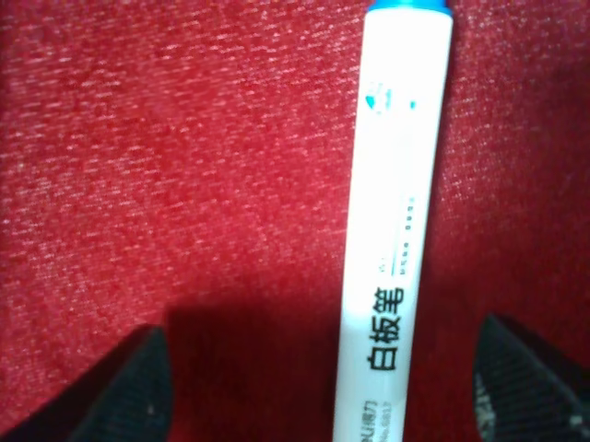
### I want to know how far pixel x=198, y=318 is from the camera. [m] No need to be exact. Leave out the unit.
0.13

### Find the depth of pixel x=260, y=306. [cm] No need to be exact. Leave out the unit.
13

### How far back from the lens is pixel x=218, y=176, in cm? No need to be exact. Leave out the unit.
13

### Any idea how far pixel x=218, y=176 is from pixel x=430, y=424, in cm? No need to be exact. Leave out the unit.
8

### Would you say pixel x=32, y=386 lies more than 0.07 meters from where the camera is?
Yep

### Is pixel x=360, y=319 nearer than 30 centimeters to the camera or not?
Yep

